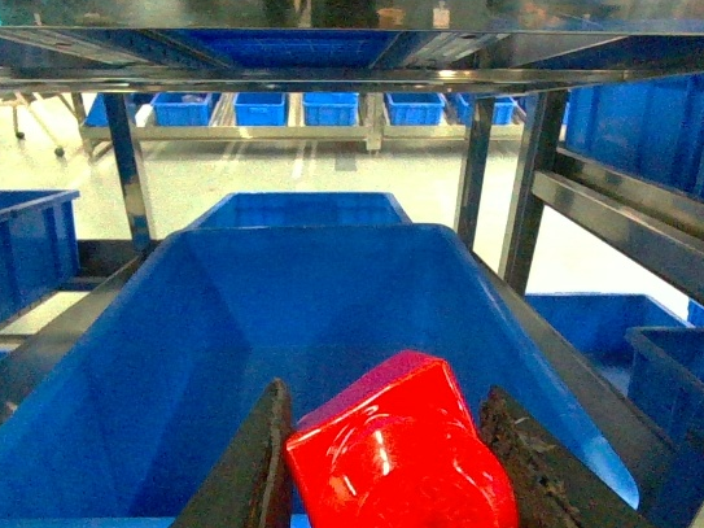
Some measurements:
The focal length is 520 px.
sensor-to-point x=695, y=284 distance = 56.5 cm
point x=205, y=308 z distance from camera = 62.6 cm
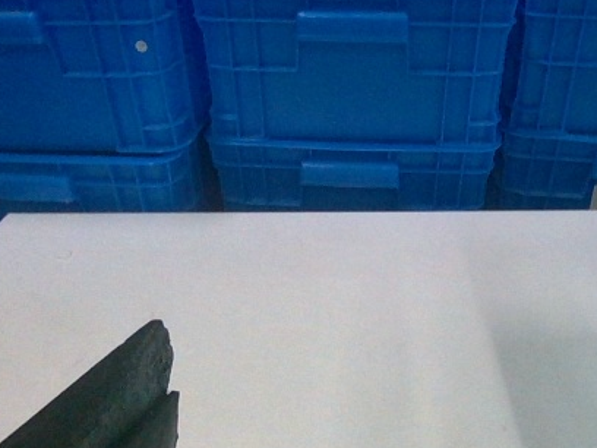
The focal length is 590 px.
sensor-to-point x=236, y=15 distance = 55.6 cm
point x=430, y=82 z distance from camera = 56.8 cm
